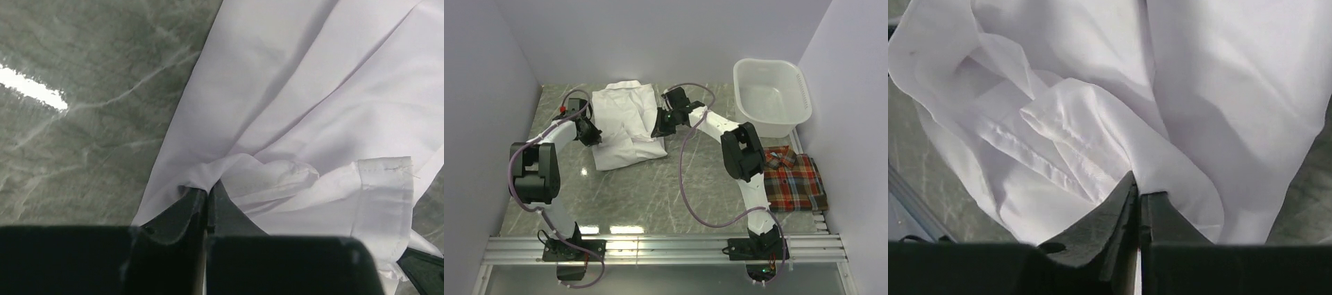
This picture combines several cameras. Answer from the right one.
the white shirt at (1242, 31) horizontal side vs hand	right
forward distance from the jaw tips along the approach axis to the white shirt at (1242, 31)	4.3 centimeters
